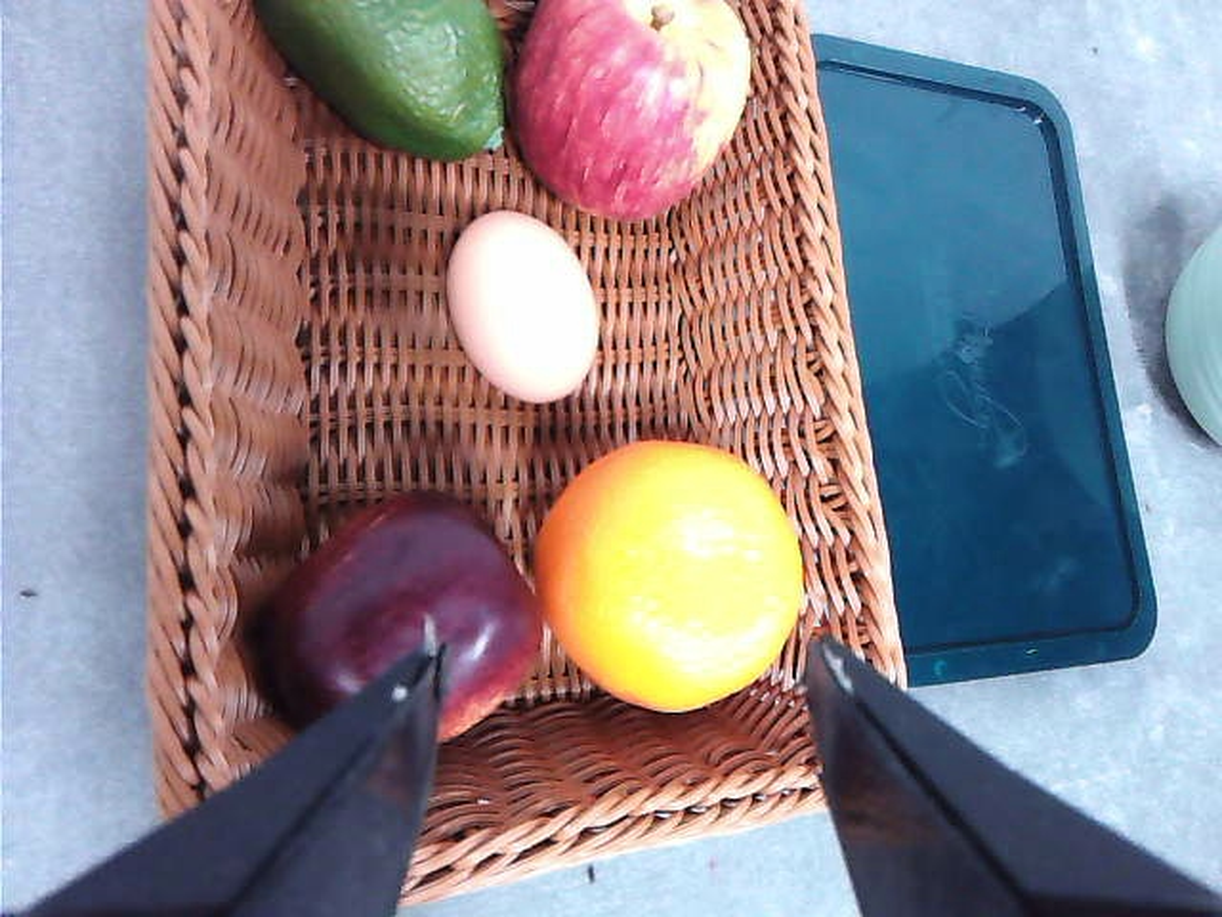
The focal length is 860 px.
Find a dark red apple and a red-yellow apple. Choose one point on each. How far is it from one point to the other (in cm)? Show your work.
Dark red apple: pixel (403, 602), depth: about 20.2 cm
Red-yellow apple: pixel (631, 98), depth: about 24.9 cm
Difference across the image: about 14.6 cm
Depth difference = 24.9 - 20.2 = 4.7 cm
Distance = sqrt(difference across the image^2 + depth difference^2) = sqrt(14.6^2 + 4.7^2) = 15.3 cm
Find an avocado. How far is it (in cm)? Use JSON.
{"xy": [392, 65], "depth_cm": 24.5}
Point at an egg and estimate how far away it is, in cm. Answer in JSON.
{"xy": [520, 304], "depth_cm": 25.1}
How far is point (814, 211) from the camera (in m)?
0.28
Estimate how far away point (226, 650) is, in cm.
19.6
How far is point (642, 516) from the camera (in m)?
0.23
